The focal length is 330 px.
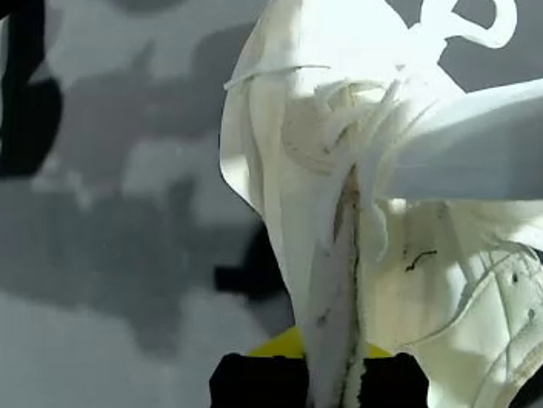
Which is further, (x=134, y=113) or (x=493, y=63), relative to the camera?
(x=134, y=113)

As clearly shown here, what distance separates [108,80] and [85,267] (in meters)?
0.158

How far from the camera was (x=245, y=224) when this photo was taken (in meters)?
0.211

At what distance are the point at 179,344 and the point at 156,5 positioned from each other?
28.8 cm

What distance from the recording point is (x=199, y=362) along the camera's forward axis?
0.208 m

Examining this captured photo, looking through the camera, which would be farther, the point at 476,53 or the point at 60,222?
the point at 60,222

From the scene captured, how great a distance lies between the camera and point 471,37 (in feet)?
0.626

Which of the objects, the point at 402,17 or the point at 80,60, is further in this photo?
the point at 80,60

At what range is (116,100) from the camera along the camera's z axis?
24.6 centimetres

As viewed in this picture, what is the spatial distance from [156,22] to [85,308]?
250 mm

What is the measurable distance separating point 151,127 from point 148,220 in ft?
0.231

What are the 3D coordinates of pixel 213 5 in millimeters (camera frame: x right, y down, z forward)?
(-57, -167, 238)

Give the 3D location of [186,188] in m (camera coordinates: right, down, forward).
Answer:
(-0.059, -0.011, 0.222)

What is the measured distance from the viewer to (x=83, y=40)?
269 mm

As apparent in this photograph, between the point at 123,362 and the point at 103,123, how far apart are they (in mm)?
192

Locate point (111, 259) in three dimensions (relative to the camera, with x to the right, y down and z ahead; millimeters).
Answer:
(-127, 42, 231)

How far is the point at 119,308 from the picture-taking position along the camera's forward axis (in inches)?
8.88

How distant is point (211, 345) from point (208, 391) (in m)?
0.038

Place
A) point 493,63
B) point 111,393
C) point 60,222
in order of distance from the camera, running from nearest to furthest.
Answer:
point 493,63, point 111,393, point 60,222

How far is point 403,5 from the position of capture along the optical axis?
0.674 feet

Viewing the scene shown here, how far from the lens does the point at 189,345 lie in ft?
0.691

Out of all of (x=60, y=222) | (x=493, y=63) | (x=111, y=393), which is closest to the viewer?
(x=493, y=63)

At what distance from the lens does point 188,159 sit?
225mm
